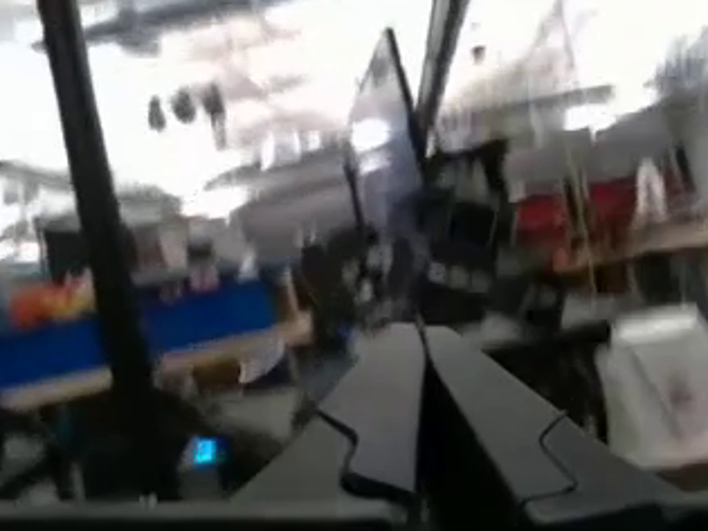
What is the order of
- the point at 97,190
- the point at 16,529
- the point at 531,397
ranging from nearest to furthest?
the point at 16,529
the point at 531,397
the point at 97,190

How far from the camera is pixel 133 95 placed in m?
4.87

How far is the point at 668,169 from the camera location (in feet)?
17.74

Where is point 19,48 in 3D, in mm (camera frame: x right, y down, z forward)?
(-1979, -1281, 4265)

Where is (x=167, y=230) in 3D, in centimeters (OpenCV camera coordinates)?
(-125.0, -23.5, 492.1)

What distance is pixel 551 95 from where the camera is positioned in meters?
5.38

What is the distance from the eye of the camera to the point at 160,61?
4870mm

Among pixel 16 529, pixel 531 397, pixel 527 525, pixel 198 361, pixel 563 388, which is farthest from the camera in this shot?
pixel 198 361

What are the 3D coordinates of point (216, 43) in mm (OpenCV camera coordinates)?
(-913, -1475, 4837)

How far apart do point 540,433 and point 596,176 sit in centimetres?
569.4

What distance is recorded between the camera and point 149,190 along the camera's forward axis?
4901 mm

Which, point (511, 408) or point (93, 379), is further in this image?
point (93, 379)

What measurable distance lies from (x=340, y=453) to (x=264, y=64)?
16.489 ft

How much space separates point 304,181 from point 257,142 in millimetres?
407

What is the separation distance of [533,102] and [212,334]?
123.08 inches

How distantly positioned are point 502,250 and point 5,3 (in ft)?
13.61

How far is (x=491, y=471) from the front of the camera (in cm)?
6.8

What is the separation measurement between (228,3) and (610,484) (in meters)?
4.70

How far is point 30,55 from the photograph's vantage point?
170.92 inches

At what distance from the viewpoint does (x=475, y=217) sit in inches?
26.71

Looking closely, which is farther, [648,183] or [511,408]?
[648,183]

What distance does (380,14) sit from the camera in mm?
4778

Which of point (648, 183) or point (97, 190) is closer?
point (97, 190)
